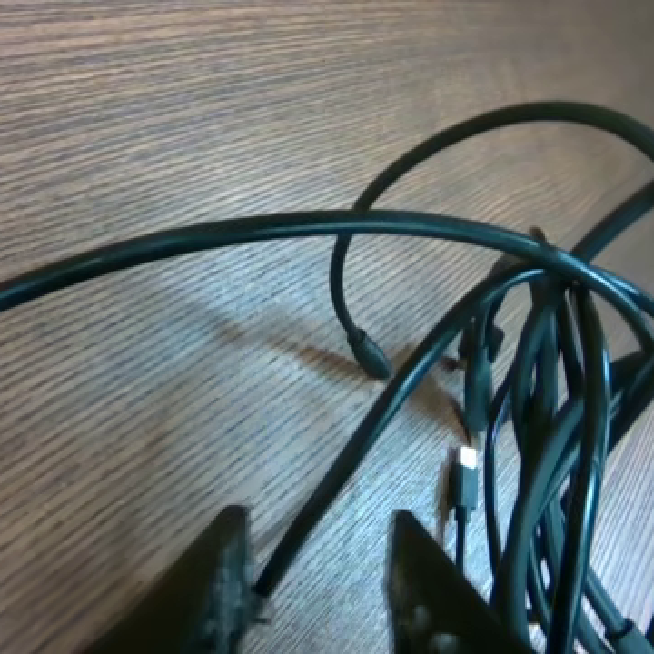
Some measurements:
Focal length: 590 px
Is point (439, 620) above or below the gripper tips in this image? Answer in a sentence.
In the image, point (439, 620) is below the gripper tips.
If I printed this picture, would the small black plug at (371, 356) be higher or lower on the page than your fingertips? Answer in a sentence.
The small black plug at (371, 356) is higher in the picture.
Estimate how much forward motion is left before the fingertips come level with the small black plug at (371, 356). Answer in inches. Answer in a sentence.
Moving straight along its axis, the tool tip reaches the level of the small black plug at (371, 356) after 3.9 in.
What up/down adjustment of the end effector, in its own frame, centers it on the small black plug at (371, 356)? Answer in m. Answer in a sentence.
The up/down move of the end effector in its own frame that lines it up with the small black plug at (371, 356) is 0.022 m down.
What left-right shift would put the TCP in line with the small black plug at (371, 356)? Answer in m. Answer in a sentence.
Relative to the jaws, the side-to-side position of the small black plug at (371, 356) is 0.016 m right.
